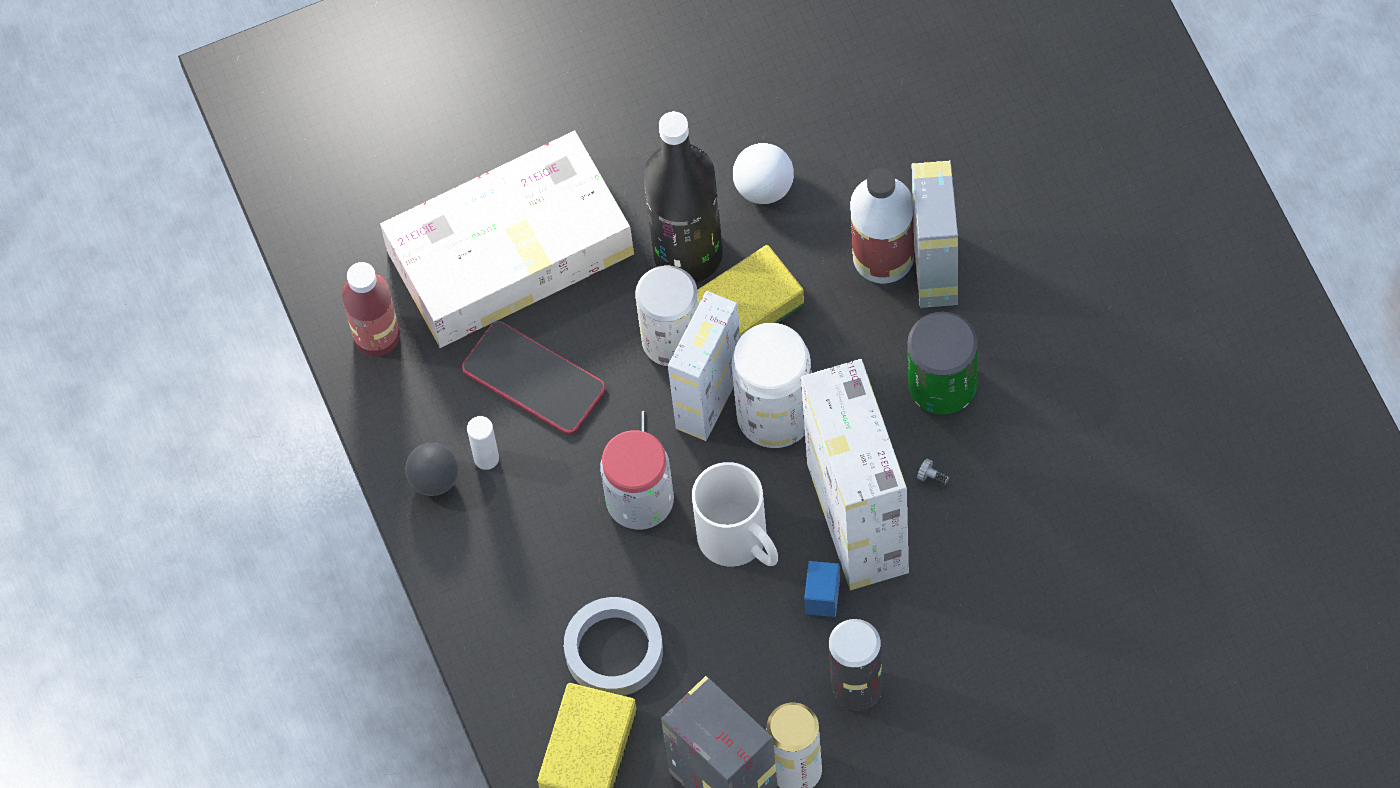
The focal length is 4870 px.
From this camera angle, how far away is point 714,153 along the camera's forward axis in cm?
537.6

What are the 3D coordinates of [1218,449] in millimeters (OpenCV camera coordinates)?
(553, 59, 5200)

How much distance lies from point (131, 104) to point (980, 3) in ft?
4.595

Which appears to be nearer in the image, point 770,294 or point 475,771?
point 770,294

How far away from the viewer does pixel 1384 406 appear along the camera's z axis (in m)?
5.211

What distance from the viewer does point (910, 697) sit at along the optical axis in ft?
16.731

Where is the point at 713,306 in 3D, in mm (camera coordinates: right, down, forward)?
(14, -92, 5118)

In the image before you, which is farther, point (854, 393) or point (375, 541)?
point (375, 541)

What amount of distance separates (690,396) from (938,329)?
272 millimetres

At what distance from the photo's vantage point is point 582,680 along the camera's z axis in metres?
5.103

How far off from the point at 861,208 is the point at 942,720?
21.74 inches

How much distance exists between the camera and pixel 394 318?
5.255 metres

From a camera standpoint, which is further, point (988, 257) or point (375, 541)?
point (375, 541)

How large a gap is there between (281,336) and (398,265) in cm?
93.0

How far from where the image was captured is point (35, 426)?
20.250 feet

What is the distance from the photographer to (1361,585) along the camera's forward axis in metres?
5.127

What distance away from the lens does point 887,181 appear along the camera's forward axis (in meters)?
5.148
